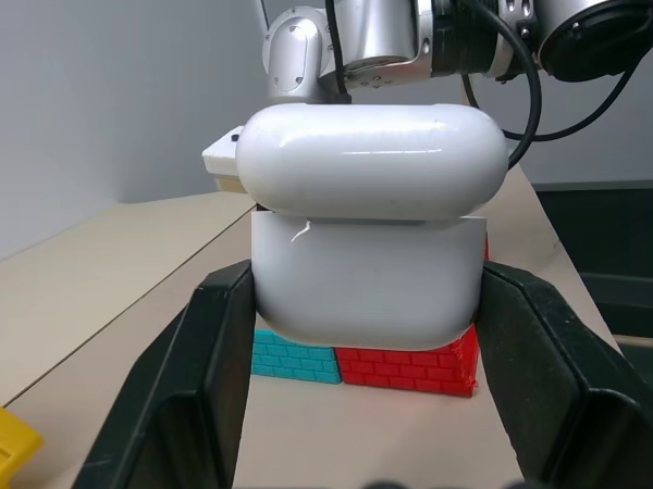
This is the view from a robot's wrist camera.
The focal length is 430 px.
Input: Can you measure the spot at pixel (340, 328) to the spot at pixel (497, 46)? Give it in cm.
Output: That's roughly 26.3 cm.
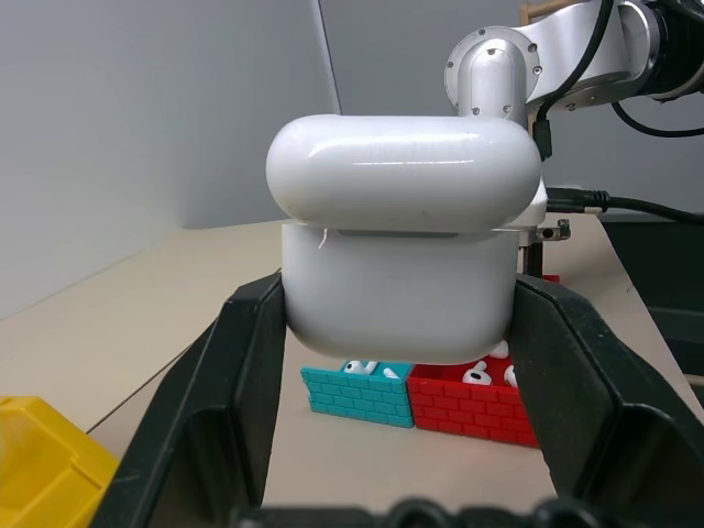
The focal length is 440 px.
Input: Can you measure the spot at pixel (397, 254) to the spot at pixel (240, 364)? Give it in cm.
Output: That's roughly 3.7 cm.
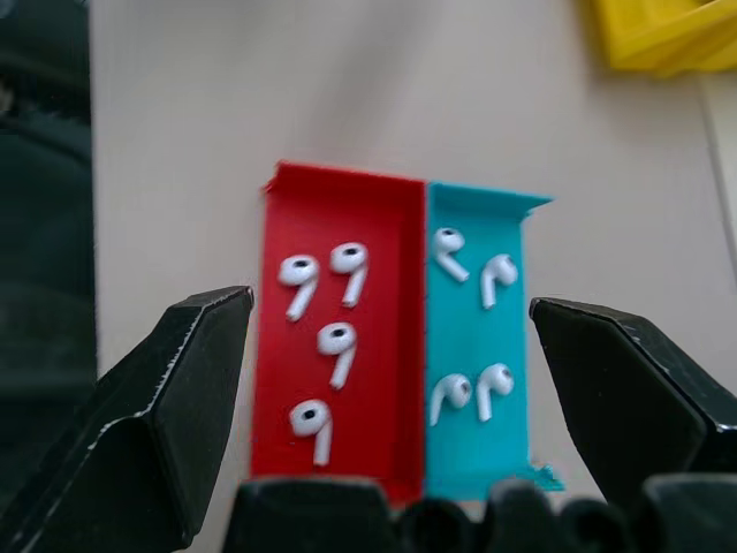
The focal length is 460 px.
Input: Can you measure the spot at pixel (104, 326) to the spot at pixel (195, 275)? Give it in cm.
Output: That's roughly 4.5 cm.
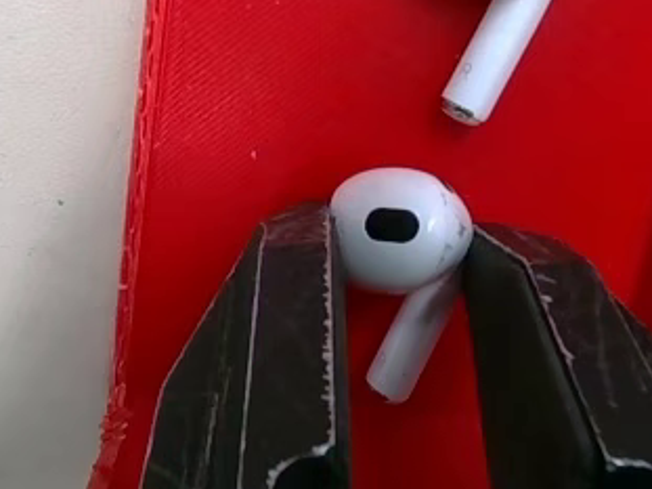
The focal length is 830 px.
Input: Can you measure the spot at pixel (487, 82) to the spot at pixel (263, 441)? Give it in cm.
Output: That's roughly 5.2 cm.
